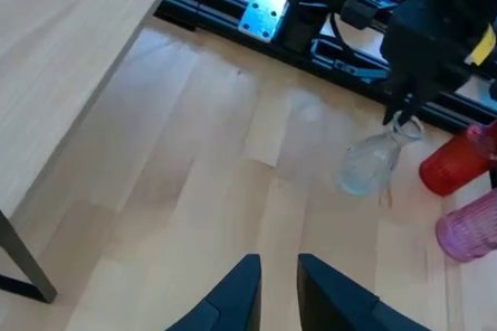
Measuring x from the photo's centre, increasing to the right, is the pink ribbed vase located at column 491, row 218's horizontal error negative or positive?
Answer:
positive
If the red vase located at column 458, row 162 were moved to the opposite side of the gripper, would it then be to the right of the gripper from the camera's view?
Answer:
no
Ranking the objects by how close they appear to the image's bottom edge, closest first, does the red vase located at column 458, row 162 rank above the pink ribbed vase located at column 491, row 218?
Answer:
no
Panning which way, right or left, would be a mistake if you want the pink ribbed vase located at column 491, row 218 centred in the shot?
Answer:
left
